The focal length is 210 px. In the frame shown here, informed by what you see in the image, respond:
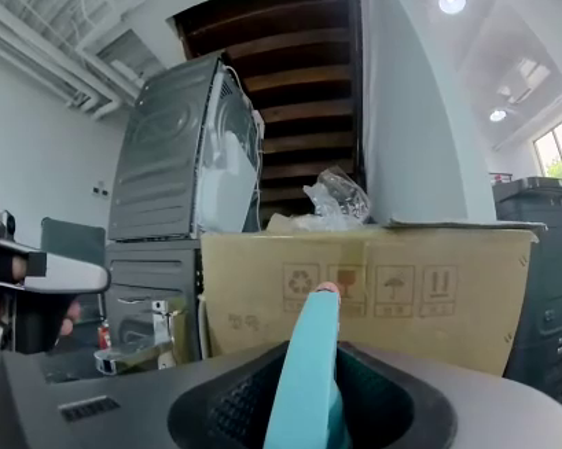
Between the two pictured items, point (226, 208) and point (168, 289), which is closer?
point (168, 289)

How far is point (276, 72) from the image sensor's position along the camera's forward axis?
4.753ft

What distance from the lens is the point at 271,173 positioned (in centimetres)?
205.9

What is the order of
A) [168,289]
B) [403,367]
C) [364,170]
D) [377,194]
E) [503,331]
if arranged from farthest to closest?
1. [364,170]
2. [377,194]
3. [168,289]
4. [503,331]
5. [403,367]

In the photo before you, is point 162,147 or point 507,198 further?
point 162,147

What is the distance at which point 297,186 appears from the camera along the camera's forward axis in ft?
7.207

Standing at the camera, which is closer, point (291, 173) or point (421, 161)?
point (421, 161)

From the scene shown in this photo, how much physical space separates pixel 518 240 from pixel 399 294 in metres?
0.191

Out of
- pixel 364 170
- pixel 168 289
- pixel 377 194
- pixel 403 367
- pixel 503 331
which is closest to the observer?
pixel 403 367

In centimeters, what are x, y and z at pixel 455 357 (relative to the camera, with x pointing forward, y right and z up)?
(18.8, 23.2, -18.6)

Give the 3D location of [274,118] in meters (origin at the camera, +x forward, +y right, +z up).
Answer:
(1.636, -0.078, 0.867)

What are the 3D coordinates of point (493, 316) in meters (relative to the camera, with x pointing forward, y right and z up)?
(0.174, 0.284, -0.126)

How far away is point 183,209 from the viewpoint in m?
0.683

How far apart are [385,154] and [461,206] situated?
94.9 cm

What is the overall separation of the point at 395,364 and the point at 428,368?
0.013 metres

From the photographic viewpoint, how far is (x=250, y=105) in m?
1.080

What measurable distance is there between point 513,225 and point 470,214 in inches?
11.01

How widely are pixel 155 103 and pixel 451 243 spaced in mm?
1138

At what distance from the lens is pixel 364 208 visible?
40.6cm

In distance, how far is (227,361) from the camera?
7.9 cm

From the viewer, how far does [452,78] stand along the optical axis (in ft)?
1.508

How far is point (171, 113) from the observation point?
2.558 feet

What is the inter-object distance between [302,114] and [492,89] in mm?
2344
